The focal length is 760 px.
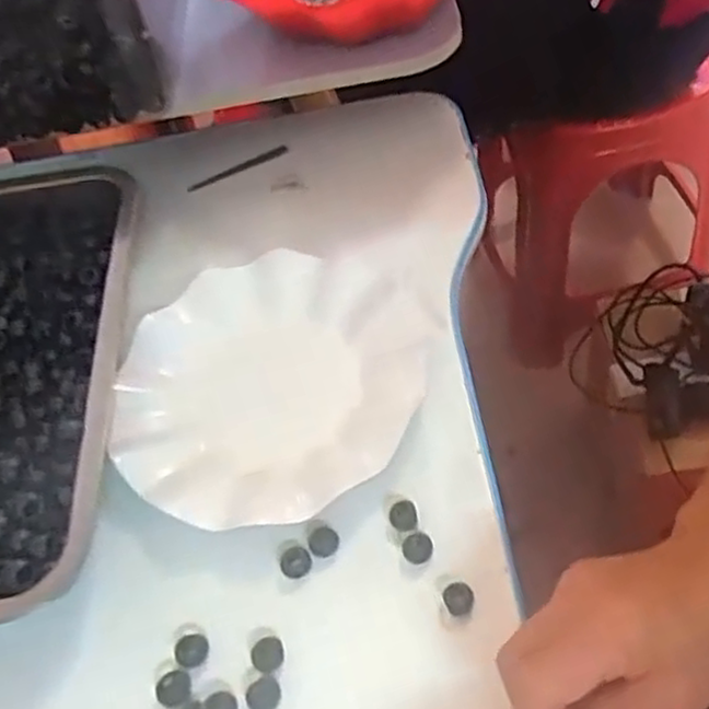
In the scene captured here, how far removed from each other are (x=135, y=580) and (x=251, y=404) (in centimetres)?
11.1

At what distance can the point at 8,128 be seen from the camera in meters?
0.53

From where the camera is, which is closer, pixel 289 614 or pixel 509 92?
pixel 289 614

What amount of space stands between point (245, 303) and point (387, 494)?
0.528ft

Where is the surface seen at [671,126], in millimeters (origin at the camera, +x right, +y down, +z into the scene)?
(389, -281, 877)

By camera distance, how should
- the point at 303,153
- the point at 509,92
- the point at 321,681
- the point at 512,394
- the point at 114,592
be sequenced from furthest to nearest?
1. the point at 512,394
2. the point at 509,92
3. the point at 303,153
4. the point at 114,592
5. the point at 321,681

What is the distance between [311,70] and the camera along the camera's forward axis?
1.775 ft

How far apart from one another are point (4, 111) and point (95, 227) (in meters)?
0.09

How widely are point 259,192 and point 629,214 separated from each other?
97.0cm

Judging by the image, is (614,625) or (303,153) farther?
(303,153)

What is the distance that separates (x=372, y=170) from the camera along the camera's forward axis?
59.8 centimetres

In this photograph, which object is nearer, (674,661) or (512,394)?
(674,661)

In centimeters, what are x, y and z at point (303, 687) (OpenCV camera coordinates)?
(-2.2, 15.9, 38.8)

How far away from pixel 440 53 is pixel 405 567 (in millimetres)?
356

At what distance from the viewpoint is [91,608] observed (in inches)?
17.14

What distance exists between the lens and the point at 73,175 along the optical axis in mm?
567

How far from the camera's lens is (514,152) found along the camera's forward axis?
899mm

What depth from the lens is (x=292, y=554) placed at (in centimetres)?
42.3

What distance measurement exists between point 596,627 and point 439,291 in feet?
0.81

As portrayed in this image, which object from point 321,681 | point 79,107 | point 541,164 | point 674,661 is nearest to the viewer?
point 674,661

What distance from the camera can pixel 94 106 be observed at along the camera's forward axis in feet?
1.71

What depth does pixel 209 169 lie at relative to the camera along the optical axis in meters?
0.60

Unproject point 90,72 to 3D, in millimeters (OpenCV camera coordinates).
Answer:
(-162, -178, 501)
